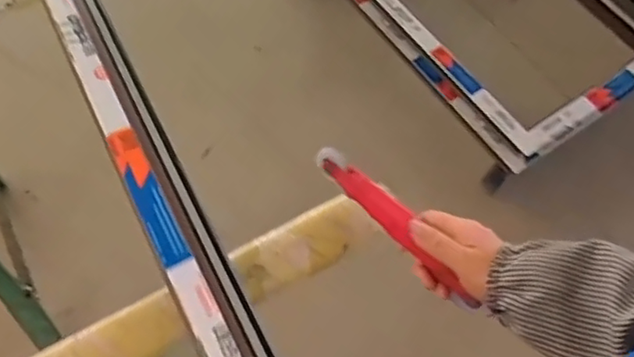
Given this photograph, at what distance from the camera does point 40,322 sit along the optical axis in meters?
1.269

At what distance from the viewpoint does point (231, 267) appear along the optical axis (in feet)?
2.019

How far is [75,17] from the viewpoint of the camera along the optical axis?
0.646 meters

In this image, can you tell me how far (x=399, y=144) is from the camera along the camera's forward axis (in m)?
1.890

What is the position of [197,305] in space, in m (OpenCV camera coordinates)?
(-0.102, 0.108, 0.511)

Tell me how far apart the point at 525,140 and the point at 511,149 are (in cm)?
4.2

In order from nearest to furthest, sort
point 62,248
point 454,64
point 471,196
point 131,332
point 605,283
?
point 605,283 < point 131,332 < point 454,64 < point 62,248 < point 471,196

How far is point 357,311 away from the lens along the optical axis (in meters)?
1.364

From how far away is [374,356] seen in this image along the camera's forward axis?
4.517ft

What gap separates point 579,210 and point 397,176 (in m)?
0.591

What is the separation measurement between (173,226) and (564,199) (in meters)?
1.613

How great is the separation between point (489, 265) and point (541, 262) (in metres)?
0.038

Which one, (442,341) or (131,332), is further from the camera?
(442,341)

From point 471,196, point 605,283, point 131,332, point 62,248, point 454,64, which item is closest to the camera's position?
point 605,283

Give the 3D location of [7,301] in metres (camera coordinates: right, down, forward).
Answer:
(-0.610, 0.243, 1.173)

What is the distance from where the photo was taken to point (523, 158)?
1.478m

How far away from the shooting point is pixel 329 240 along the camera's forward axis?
2.055 feet

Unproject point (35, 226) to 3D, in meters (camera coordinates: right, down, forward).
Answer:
(-0.757, 0.128, 1.602)

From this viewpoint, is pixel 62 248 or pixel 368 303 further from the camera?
pixel 62 248

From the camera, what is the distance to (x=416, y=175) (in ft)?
6.355

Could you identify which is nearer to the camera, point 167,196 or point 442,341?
point 167,196

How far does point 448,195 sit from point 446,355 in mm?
709

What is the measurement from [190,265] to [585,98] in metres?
1.285
